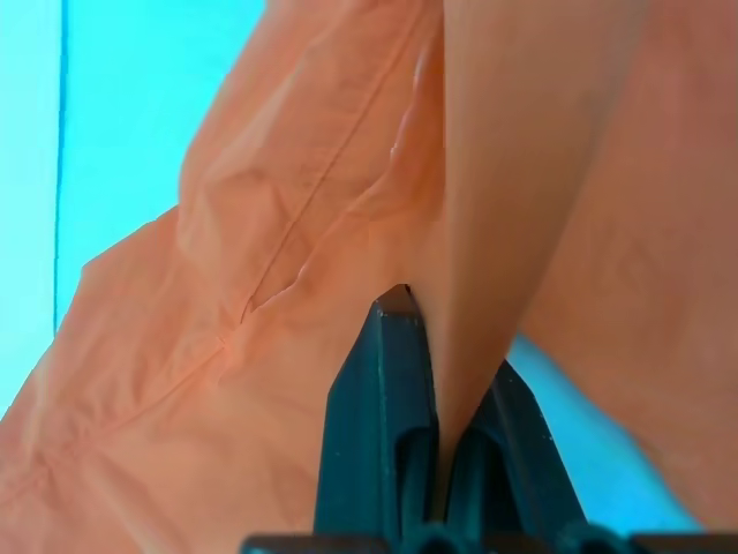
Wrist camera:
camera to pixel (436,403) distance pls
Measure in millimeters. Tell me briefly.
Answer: Pixel (436,403) lies at roughly 65 millimeters from the camera.
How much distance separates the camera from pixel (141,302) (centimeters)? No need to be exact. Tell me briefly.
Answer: Along the camera's viewing axis, pixel (141,302) is 15 centimeters out.
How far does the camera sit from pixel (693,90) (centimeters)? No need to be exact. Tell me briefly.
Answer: In camera coordinates, pixel (693,90) has a depth of 13 centimeters.
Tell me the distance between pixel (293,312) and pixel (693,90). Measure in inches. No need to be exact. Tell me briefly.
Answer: The direct distance between pixel (293,312) and pixel (693,90) works out to 5 inches.
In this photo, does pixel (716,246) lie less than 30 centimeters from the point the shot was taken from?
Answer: yes
